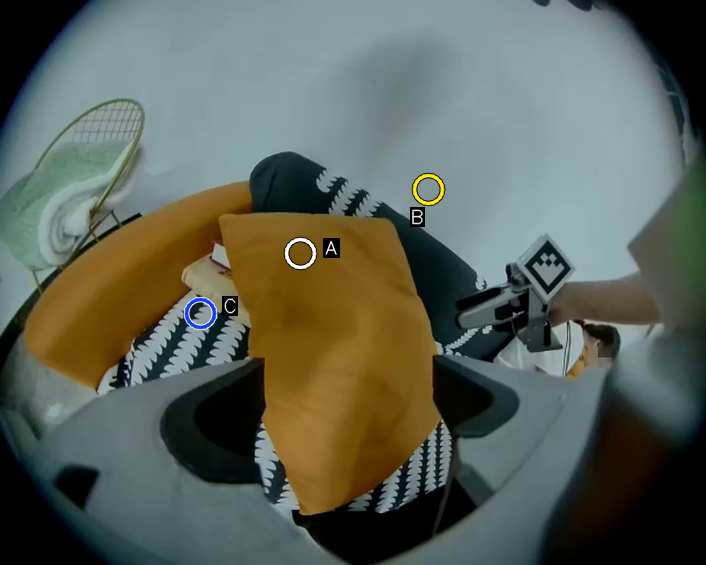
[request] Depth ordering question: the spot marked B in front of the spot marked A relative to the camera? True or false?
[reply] False
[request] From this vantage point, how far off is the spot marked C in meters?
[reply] 0.273
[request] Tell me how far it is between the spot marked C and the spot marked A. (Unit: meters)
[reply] 0.270
